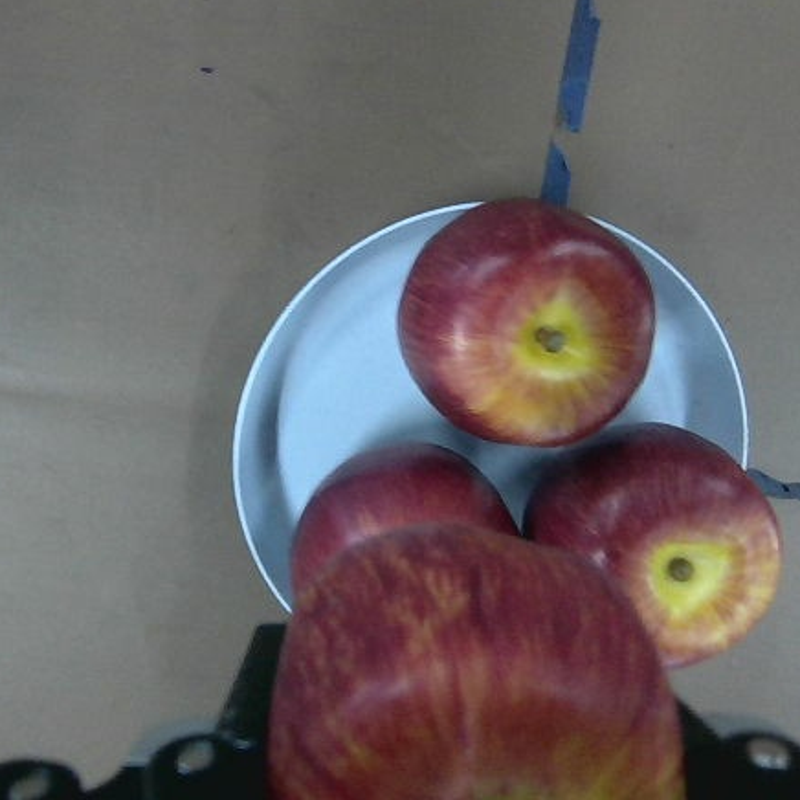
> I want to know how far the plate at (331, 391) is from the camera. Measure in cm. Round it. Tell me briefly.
Approximately 31 cm.
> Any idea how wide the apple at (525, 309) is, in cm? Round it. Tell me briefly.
7 cm
